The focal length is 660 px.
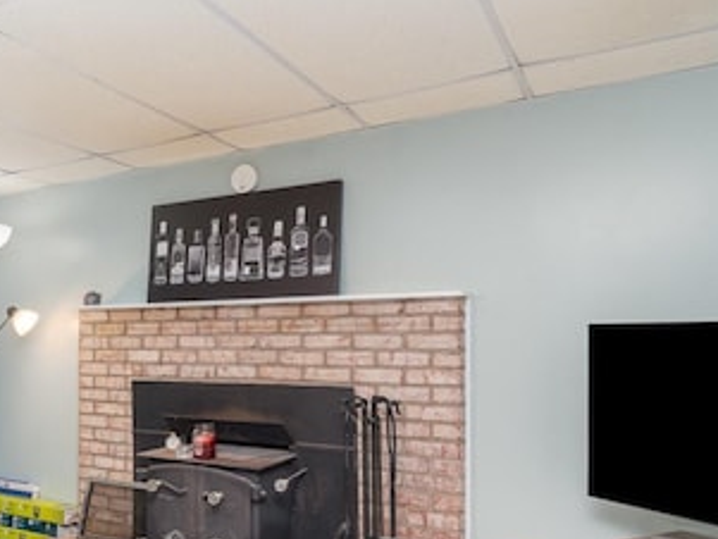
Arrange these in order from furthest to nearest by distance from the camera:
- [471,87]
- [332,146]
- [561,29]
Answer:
[332,146] → [471,87] → [561,29]

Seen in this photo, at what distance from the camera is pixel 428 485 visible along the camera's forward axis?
9.95 feet

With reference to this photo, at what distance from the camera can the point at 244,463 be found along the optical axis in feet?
9.69

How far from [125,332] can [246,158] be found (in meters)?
1.23

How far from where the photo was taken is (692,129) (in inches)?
115

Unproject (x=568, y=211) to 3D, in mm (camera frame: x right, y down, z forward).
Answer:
(825, -217, 3051)

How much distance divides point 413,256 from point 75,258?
219 centimetres

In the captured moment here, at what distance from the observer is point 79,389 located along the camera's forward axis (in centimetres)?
375

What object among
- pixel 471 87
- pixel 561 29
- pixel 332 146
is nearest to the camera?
pixel 561 29

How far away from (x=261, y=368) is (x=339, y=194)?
0.97 metres

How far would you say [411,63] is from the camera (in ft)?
8.69

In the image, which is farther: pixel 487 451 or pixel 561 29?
pixel 487 451

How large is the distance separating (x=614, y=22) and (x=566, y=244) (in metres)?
0.89

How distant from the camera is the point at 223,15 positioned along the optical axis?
2.14 metres

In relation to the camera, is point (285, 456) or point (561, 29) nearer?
point (561, 29)

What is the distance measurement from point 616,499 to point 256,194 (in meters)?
2.15

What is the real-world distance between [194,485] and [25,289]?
2.07 metres

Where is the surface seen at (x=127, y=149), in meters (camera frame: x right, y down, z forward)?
(-1.25, -0.64, 3.42)

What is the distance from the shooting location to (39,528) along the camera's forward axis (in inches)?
143

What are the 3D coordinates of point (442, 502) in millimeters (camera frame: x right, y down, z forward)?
(354, 1058, 2999)

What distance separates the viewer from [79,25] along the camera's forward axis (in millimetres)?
2088

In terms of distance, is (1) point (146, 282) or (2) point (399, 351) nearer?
(2) point (399, 351)

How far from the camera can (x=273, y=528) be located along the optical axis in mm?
2966
